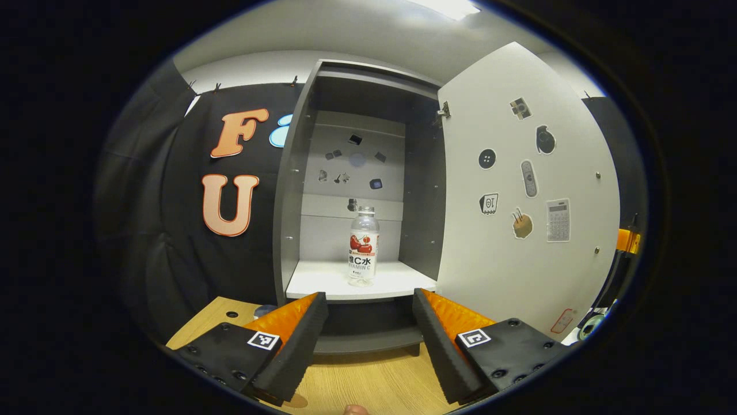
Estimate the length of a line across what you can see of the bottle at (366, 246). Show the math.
True span ≈ 6.2 cm
Edges: (349, 245), (377, 247)
Apparent span = √((377 - 349)² + (247 - 245)²) = 28 px
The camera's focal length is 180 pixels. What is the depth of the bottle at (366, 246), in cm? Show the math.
Depth = focal length · true span / apparent span = 180 · 6.2 / 28 = 39.9 cm
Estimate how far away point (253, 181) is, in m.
0.721
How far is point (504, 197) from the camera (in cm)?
24.2
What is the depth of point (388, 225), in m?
0.695
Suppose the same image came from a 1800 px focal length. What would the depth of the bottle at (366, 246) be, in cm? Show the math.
Depth = focal length · true span / apparent span = 1800 · 6.2 / 28 = 398.6 cm
